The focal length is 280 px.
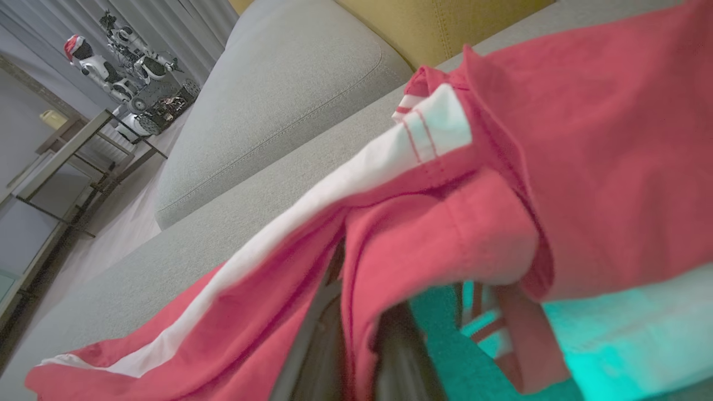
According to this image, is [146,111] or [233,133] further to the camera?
[146,111]

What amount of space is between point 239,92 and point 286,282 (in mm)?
596

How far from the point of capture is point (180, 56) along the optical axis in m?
2.931

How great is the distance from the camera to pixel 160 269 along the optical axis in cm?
26.7

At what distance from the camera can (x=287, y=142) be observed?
449 millimetres

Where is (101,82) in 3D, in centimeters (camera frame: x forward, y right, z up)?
(265.7, -259.0, 142.0)

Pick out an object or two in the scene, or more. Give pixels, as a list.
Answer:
- shorts [501,167]

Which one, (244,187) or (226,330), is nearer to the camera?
(226,330)

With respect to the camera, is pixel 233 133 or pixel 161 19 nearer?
pixel 233 133

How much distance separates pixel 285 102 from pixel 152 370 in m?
0.421

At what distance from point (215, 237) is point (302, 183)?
97mm

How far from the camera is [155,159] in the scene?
218.7 cm

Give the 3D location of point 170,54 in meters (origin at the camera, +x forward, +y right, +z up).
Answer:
(2.697, -1.887, 1.704)

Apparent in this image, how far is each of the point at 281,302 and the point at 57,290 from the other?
2319mm

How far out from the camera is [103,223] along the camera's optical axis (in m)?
1.866

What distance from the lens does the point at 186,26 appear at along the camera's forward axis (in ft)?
9.092

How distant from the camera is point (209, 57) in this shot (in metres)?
3.004

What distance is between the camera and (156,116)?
2.642 meters
